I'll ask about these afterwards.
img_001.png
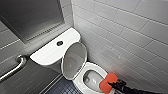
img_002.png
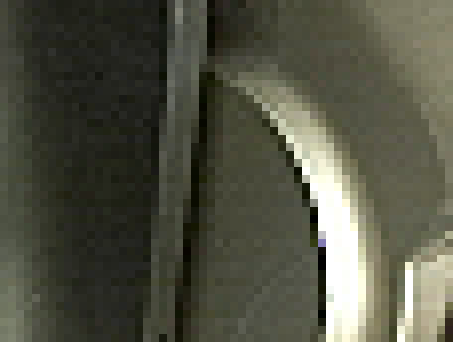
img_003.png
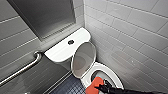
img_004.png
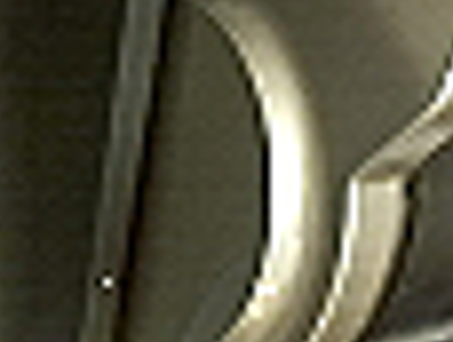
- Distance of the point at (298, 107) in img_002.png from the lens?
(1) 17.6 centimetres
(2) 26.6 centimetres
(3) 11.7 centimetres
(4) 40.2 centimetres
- (1)
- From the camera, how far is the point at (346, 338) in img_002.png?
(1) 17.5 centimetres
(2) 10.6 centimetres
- (1)
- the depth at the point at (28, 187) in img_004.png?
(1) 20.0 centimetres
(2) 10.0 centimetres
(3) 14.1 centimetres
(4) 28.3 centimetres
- (1)
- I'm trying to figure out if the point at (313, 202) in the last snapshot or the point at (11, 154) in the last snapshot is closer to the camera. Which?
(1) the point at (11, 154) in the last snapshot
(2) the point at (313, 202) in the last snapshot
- (2)
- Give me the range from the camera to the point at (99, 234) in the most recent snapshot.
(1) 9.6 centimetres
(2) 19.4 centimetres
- (2)
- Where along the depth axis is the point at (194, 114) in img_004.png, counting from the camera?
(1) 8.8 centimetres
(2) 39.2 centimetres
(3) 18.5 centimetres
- (3)
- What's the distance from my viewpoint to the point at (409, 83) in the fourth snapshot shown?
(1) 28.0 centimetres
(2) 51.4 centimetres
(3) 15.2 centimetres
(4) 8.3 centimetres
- (3)
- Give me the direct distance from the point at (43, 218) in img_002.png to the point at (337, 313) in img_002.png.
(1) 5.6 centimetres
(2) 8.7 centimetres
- (2)
